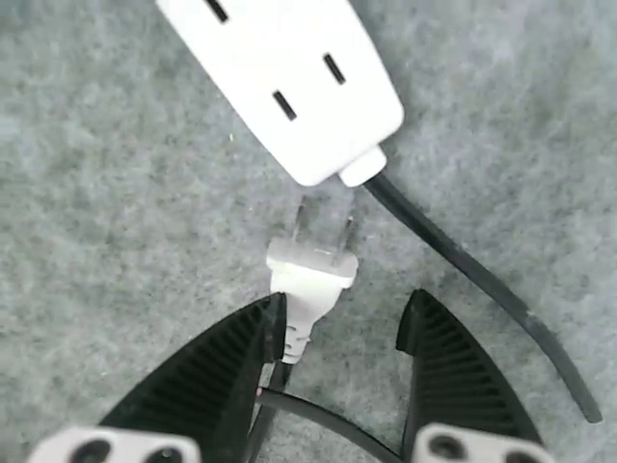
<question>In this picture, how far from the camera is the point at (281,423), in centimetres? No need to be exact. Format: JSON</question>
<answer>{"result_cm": 14}</answer>
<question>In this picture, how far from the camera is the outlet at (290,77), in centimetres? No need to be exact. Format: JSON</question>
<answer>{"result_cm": 9}</answer>
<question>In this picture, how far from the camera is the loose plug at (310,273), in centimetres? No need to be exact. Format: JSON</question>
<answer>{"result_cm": 12}</answer>
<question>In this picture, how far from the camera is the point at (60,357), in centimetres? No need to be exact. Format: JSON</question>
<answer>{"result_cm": 13}</answer>
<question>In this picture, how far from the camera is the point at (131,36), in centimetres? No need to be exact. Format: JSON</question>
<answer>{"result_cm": 10}</answer>
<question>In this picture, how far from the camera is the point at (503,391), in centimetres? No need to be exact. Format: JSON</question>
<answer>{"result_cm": 9}</answer>
